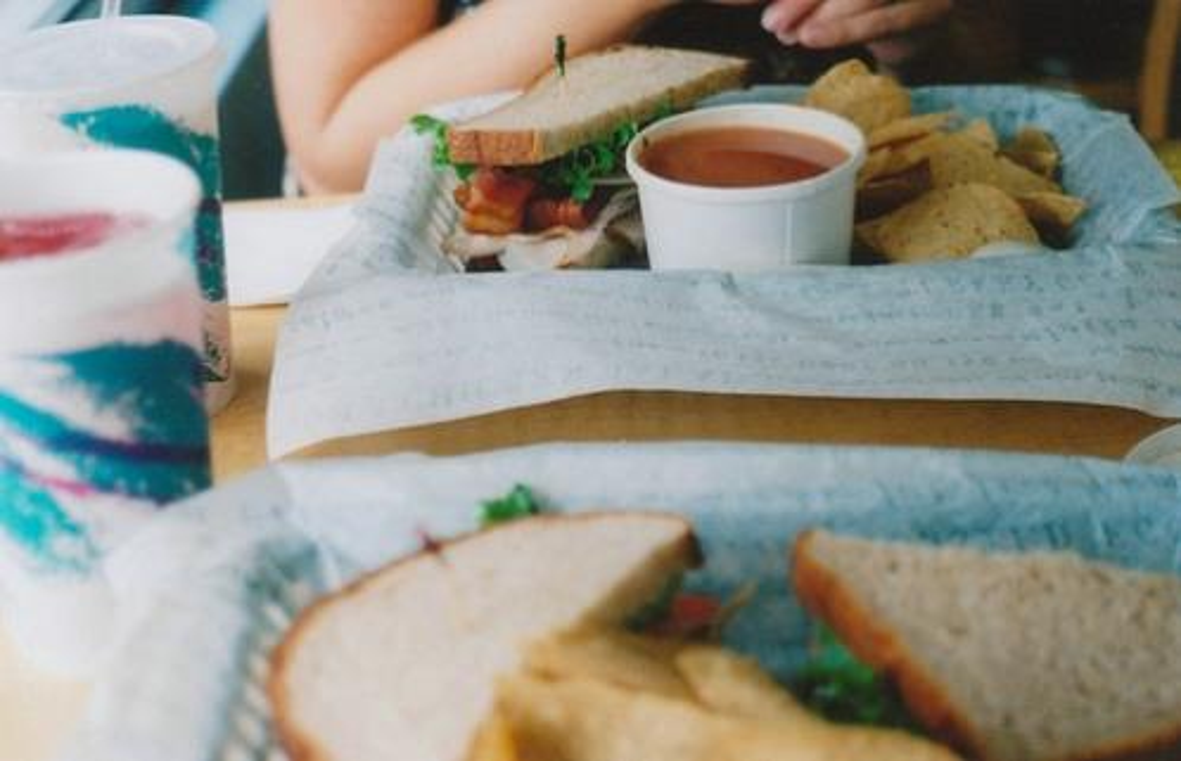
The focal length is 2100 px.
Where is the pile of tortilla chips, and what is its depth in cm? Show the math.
Pixel: (942, 176)
Opposite edges: (805, 103), (1068, 235)
Span in the image = √((1068 - 805)² + (235 - 103)²) = 294 px
True span ≈ 11.2 cm
Depth = focal length × true span / span in the image = 2100 × 11.2 / 294 = 80.0 cm
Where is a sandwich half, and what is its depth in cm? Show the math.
Pixel: (570, 155)
Opposite edges: (454, 254), (710, 53)
Span in the image = √((710 - 454)² + (254 - 53)²) = 325 px
True span ≈ 12.5 cm
Depth = focal length × true span / span in the image = 2100 × 12.5 / 325 = 80.8 cm
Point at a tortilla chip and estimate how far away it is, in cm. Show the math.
Pixel: (947, 224)
Opposite edges: (859, 238), (1023, 212)
Span in the image = √((1023 - 859)² + (238 - 212)²) = 166 px
True span ≈ 6.0 cm
Depth = focal length × true span / span in the image = 2100 × 6.0 / 166 = 75.9 cm
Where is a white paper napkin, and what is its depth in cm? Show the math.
Pixel: (278, 247)
Opposite edges: (228, 278), (352, 205)
Span in the image = √((352 - 228)² + (278 - 205)²) = 144 px
True span ≈ 5.6 cm
Depth = focal length × true span / span in the image = 2100 × 5.6 / 144 = 81.7 cm
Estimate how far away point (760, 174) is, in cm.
75.8
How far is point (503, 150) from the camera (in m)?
0.794
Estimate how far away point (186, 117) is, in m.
0.665
